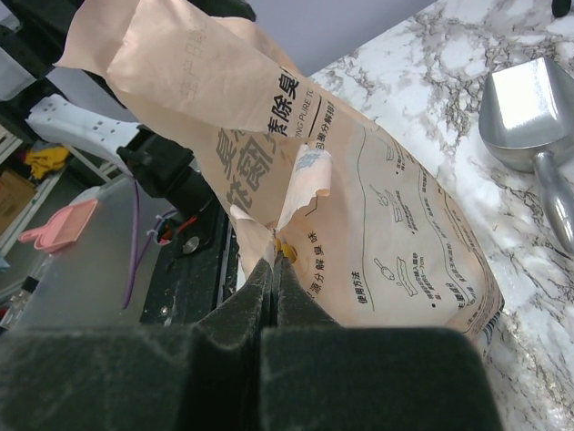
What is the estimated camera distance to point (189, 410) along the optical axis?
34 mm

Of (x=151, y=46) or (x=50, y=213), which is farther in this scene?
(x=50, y=213)

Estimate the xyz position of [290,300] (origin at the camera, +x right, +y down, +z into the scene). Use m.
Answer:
(0.001, 0.023, 0.097)

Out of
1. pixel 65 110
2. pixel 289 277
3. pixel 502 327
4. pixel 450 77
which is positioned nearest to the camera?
pixel 289 277

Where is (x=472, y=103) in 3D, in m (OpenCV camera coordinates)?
(0.213, -0.128, 0.404)

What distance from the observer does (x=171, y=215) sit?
0.62 meters

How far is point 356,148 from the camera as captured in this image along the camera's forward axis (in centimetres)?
18.4

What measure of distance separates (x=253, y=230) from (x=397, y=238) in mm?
71

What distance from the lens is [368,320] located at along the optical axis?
5.78 inches

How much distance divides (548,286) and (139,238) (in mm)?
595

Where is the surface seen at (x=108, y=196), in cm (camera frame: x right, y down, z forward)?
(-43.7, -4.7, 87.7)

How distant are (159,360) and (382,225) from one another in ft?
0.49

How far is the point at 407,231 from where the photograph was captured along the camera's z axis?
0.18 metres

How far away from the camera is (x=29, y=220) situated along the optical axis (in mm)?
2080

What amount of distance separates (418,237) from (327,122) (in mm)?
74

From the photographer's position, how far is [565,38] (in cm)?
38.9

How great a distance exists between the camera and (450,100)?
42.7 centimetres

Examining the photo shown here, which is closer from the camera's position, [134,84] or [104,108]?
[134,84]

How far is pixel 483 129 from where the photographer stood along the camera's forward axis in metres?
0.33

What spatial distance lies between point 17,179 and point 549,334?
8.690ft

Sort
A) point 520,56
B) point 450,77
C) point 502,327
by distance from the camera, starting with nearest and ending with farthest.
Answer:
point 502,327 < point 520,56 < point 450,77

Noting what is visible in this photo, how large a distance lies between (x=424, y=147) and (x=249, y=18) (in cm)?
23.4

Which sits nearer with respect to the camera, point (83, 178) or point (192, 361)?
point (192, 361)
